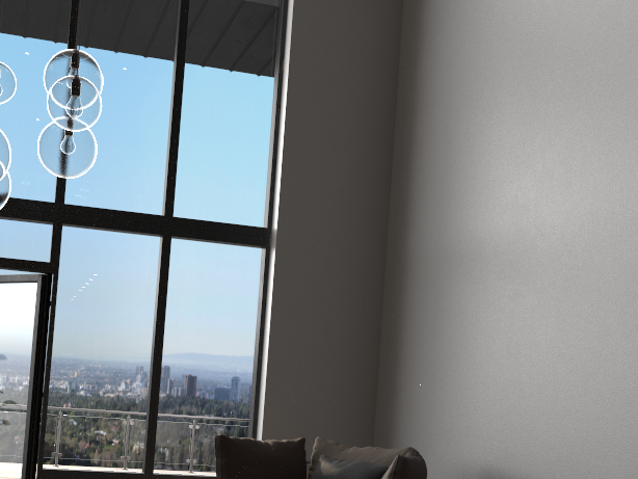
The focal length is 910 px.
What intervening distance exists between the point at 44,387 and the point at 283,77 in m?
3.18

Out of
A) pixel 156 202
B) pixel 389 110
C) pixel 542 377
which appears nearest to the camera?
pixel 542 377

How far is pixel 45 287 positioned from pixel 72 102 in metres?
4.18

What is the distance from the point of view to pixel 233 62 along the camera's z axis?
772cm

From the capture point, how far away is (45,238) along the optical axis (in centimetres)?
702

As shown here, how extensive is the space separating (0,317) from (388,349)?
125 inches

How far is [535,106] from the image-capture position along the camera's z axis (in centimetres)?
575

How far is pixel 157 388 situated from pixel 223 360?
62 centimetres

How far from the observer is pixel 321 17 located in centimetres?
774

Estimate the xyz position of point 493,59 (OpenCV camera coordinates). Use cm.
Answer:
(115, -118, 634)

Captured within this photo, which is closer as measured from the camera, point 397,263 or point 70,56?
point 70,56

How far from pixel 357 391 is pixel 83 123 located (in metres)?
4.73

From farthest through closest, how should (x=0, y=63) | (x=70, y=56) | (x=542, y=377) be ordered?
(x=542, y=377), (x=0, y=63), (x=70, y=56)

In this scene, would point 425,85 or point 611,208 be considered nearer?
point 611,208

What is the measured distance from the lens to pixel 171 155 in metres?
7.34

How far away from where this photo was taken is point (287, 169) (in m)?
7.47

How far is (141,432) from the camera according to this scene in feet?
23.2

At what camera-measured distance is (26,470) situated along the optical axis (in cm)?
670

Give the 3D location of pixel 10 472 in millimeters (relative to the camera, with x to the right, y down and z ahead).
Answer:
(-2430, 1826, 6878)

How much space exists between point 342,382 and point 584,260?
285 centimetres

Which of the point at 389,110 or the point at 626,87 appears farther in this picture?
the point at 389,110

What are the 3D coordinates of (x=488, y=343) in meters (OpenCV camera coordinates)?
(1.08, 0.67, 5.87)

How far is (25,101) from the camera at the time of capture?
7.12m
